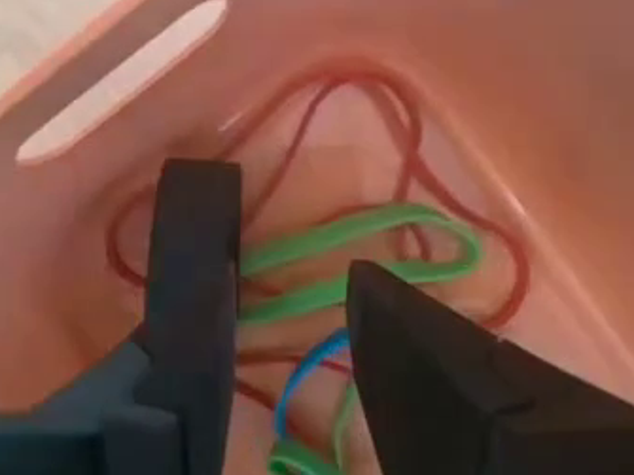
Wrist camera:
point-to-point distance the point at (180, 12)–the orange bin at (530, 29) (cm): 6
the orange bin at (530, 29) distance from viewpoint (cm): 12
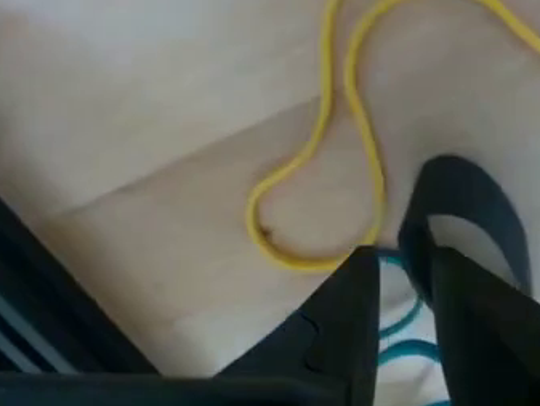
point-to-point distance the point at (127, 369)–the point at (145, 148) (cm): 8
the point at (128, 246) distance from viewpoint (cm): 16
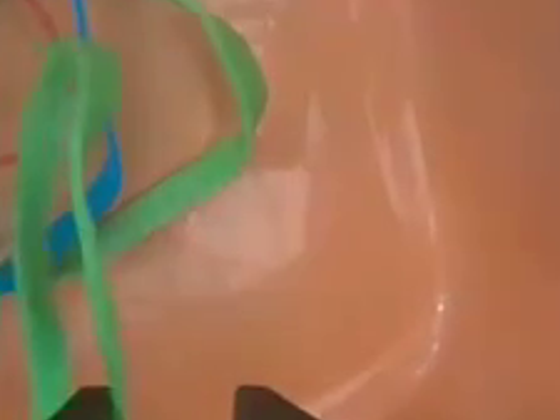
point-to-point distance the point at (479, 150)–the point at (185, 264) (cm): 5
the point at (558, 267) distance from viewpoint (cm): 13
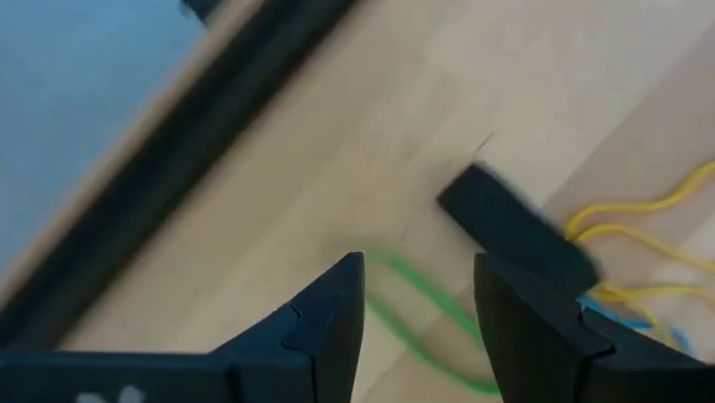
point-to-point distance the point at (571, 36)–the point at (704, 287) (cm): 10
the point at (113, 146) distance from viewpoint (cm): 15
